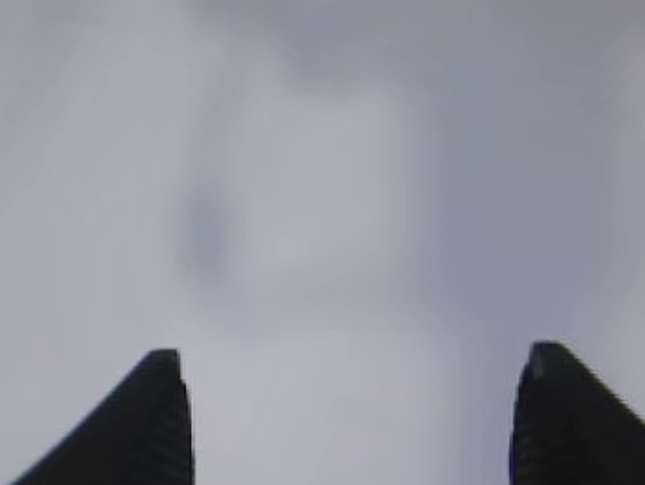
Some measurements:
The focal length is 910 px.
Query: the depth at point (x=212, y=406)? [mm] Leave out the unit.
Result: 323
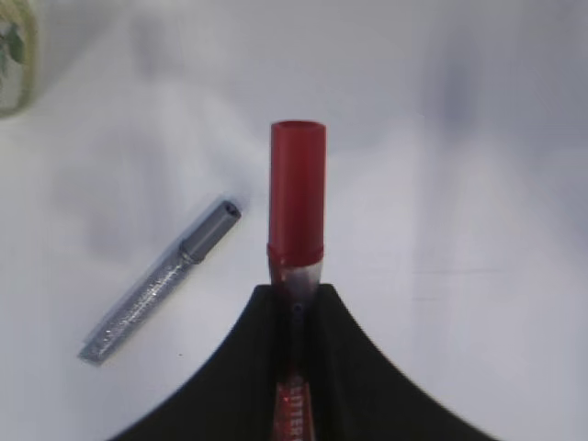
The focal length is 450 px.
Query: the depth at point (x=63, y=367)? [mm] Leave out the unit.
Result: 268
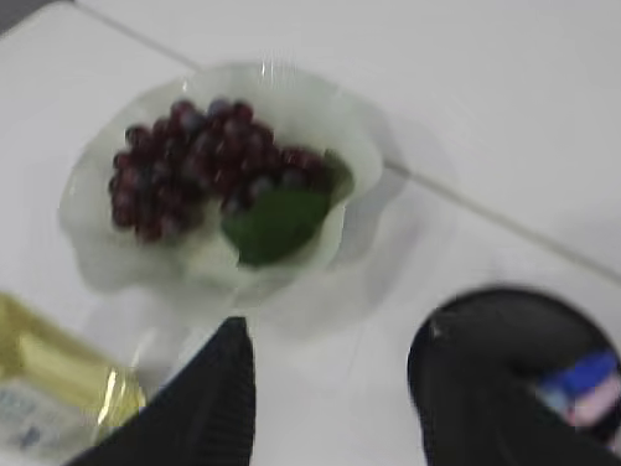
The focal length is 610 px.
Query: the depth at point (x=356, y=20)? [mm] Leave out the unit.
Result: 550
